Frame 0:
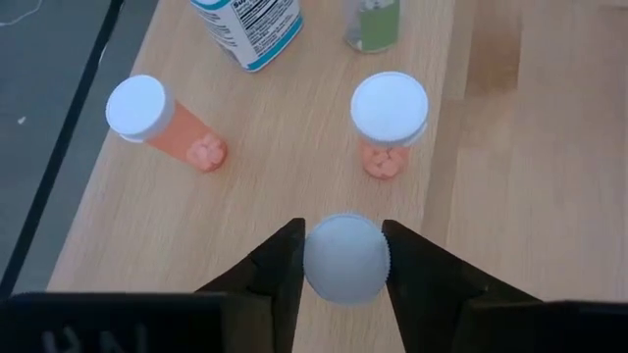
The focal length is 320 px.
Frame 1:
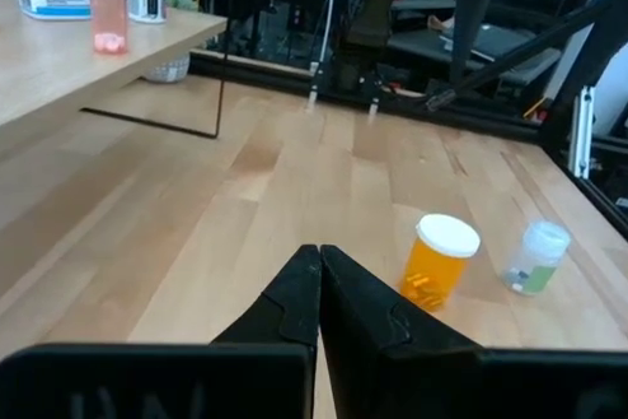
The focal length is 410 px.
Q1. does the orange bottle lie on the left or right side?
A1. right

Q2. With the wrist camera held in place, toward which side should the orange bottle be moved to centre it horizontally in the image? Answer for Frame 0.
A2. right

